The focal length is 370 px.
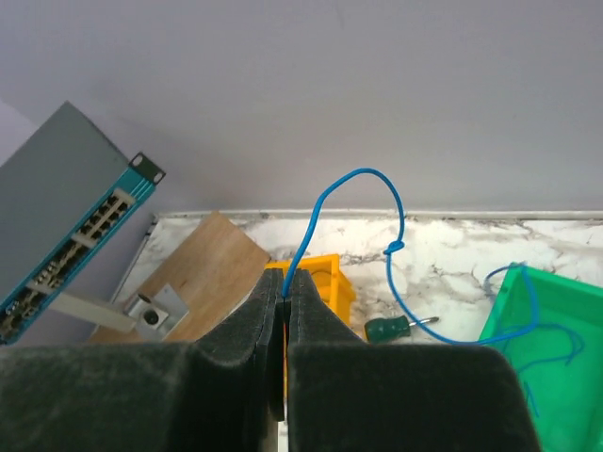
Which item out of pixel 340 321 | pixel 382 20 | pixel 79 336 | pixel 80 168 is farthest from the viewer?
pixel 79 336

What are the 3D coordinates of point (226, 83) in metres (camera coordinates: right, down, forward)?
(-0.103, -0.192, 0.488)

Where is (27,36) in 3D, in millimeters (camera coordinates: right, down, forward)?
(-393, -273, 520)

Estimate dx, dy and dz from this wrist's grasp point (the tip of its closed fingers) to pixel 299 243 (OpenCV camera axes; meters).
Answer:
(-0.003, 0.008, 0.514)

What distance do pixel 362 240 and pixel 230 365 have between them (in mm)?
576

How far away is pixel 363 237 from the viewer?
2.004ft

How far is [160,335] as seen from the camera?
658 mm

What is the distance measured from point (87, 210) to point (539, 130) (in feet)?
1.660

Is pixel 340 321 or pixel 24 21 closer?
pixel 340 321

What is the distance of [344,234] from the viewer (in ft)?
2.071

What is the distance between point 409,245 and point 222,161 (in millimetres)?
346

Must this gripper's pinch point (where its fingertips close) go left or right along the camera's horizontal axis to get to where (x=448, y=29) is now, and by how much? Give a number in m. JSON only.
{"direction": "right", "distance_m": 0.144}

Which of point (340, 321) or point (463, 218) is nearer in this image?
point (340, 321)

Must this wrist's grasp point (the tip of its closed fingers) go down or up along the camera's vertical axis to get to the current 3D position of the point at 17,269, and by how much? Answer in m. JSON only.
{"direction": "down", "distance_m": 0.025}

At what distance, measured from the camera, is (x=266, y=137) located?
22.15 inches

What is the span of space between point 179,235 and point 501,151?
0.648 m

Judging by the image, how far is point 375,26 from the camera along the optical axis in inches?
14.41

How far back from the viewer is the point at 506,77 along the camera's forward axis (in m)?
0.370

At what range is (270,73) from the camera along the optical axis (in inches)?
17.91

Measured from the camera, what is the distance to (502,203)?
52.9 cm

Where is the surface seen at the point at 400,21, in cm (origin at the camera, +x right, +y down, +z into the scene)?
(9.3, -19.9, 35.3)

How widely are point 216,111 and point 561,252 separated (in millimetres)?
506

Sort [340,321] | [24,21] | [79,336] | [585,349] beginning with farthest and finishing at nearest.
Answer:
[79,336], [24,21], [585,349], [340,321]

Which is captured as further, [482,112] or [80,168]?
[80,168]

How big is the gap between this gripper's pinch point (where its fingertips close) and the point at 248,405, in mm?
96

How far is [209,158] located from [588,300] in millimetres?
571

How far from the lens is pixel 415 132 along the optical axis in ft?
1.530
